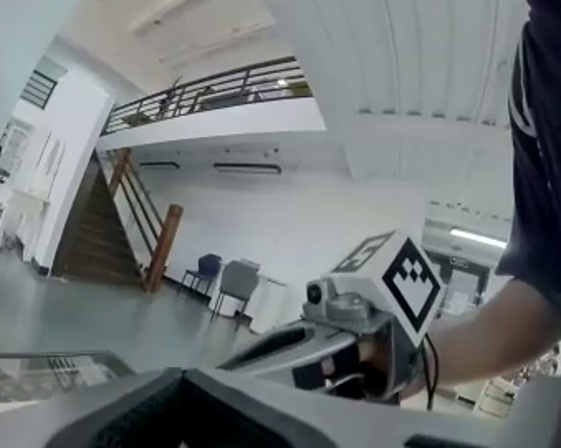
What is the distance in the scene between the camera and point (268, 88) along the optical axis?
132.28 inches

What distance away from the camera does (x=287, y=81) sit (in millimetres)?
3335

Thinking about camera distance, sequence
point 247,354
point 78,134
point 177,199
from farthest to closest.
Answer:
point 177,199 → point 78,134 → point 247,354

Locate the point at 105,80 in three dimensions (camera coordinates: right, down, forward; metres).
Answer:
(-3.635, -3.479, 4.358)

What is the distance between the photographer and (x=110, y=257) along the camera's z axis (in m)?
2.756

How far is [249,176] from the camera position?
13.651 ft

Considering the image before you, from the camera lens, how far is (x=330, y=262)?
136.75 inches

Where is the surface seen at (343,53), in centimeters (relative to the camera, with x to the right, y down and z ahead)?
(58.4, -135.0, 194.5)

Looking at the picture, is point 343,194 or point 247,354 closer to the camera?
point 247,354

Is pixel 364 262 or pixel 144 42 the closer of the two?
pixel 364 262

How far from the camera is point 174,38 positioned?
460.4 cm

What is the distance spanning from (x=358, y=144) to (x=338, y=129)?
443 mm

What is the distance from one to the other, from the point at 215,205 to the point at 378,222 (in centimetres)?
247.8

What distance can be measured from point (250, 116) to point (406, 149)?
1.860 metres

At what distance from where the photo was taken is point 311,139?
116.51 inches

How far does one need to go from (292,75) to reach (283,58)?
12.95 inches

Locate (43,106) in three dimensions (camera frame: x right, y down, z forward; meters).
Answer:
(-4.581, -2.714, 3.419)

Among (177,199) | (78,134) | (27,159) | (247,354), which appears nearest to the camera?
(247,354)

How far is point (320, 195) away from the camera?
3.783 meters

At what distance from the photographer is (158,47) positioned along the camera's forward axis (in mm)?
4786

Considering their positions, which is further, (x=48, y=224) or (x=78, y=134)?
(x=78, y=134)

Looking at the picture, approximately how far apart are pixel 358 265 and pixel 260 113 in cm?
319.1

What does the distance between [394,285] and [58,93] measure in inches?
205.25
